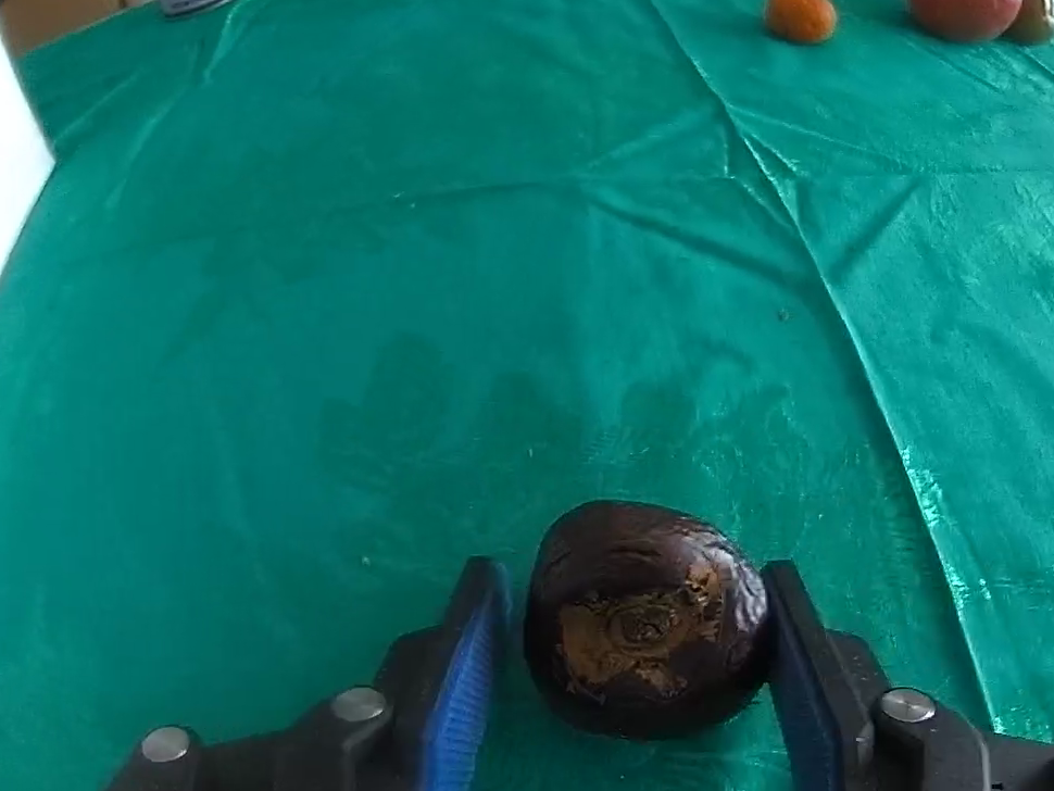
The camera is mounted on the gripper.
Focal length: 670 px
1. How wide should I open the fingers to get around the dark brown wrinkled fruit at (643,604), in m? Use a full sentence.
A grasp on the dark brown wrinkled fruit at (643,604) requires a jaw opening of about 0.038 m.
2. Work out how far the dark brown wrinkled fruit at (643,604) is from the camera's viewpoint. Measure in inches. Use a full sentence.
The z-distance from the camera to the dark brown wrinkled fruit at (643,604) is 3.8 in.
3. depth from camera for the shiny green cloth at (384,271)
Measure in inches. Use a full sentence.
From the viewpoint of this photo, the shiny green cloth at (384,271) is 6.8 in away.
